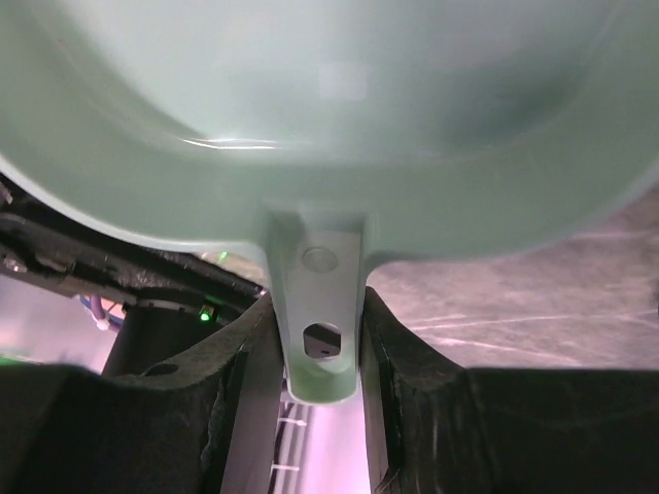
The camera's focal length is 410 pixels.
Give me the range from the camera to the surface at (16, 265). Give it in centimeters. 21.5 cm
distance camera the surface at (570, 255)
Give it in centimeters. 15.3 cm
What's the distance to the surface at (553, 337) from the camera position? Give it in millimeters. 227 mm
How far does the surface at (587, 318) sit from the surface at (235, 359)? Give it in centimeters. 18.7 cm
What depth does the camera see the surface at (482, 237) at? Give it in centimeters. 10.2 cm
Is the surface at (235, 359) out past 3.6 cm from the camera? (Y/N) Y
